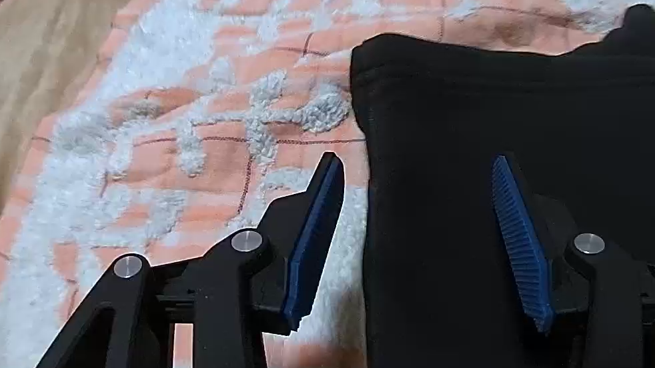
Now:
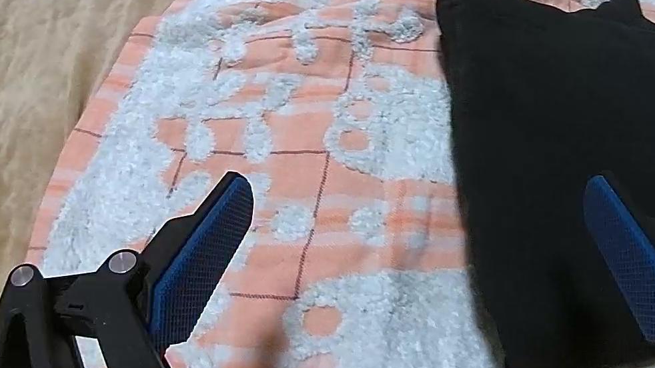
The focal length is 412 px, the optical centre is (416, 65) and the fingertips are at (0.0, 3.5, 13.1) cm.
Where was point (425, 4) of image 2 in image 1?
[349, 71]
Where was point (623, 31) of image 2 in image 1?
[642, 70]
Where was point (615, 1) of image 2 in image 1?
[627, 26]
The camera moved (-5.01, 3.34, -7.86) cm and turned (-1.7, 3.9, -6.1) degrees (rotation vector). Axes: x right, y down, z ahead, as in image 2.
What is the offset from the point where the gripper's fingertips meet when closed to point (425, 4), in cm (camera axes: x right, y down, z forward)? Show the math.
Same point in image 1: (349, 71)
Lens distortion: small
Corrected for the turn = (349, 71) rotated by (1.7, -3.9, 6.1) degrees = (320, 50)
Shift in x = 320 − 425 = -105 px
Pixels from centre = 320 − 416 = -96 px
Depth = (focal length × move right − pixels from centre × move ahead) ÷ shift = (412 × (-5.01) − (-96) × (-7.86)) ÷ (-105) = (-2064.12 − 754.56) ÷ (-105) = -2818.68 ÷ (-105) = 26.8 cm
Right of the camera = (x − centre x) × depth ÷ focal length = (425 − 416) × 26.8 ÷ 412 = 0.6 cm
Down from the camera = (y − centre y) × depth ÷ focal length = (4 − 65) × 26.8 ÷ 412 = -4.0 cm
Offset = (right, down, depth) − fingertips = (0.6, -4.0, 26.8) − (0.0, 3.5, 13.1) = (0.6, -7.5, 13.7) cm
Between the fingers? no
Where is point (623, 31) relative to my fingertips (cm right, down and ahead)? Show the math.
Same point in image 1: (642, 70)
Lens distortion: too large to triangulate
Estimated depth ≈ 26.7 cm
Right of the camera ≈ 14.8 cm
Down from the camera ≈ -2.4 cm
Offset = (right, down, depth) − fingertips = (14.8, -2.4, 26.7) − (0.0, 3.5, 13.1) = (14.8, -5.9, 13.6) cm
Between the fingers? no
